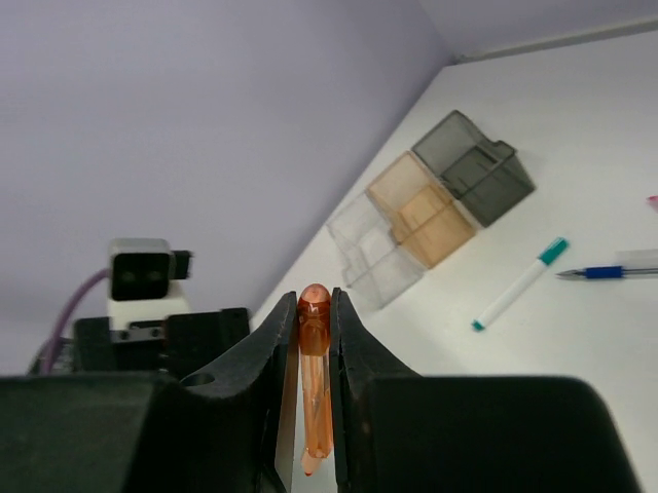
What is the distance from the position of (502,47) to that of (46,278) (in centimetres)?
83.3

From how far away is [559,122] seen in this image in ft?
1.60

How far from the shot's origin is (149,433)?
34mm

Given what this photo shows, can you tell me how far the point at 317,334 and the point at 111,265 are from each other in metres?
0.20

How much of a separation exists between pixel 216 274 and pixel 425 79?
546mm

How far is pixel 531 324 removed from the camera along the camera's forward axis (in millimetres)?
371

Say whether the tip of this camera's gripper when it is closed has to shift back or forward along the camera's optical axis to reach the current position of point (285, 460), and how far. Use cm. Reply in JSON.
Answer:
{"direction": "back", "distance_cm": 5.6}

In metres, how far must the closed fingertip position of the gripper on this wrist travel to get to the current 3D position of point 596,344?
0.29

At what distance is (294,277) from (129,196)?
0.976 feet

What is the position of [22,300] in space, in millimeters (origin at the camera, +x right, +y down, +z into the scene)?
(-460, 76, 598)

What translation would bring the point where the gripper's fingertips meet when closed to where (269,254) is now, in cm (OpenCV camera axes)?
(-10.8, -1.0, 60.2)

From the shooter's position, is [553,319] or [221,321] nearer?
[221,321]

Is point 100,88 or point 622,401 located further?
point 100,88

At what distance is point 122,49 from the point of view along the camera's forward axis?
56.7 centimetres

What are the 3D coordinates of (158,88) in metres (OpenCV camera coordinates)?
(-0.256, -0.239, 0.600)

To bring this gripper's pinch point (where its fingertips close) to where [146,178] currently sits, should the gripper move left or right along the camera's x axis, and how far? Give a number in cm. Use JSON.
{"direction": "left", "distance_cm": 28.1}

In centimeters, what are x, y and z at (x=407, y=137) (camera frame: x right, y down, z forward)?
(13.6, -20.0, 72.4)

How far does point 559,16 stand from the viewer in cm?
58.0

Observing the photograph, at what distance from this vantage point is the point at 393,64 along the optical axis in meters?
0.75

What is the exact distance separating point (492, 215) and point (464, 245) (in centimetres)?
4.8

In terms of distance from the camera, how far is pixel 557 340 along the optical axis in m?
0.35

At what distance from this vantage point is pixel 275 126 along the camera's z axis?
69.1cm

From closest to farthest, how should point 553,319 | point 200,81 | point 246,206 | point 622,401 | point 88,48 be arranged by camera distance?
point 622,401
point 553,319
point 88,48
point 200,81
point 246,206

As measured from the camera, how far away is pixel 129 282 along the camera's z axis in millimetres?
286

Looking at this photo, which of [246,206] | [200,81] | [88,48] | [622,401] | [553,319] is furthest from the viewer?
[246,206]

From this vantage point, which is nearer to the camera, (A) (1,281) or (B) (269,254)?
(A) (1,281)

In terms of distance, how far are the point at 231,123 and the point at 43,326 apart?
16.97 inches
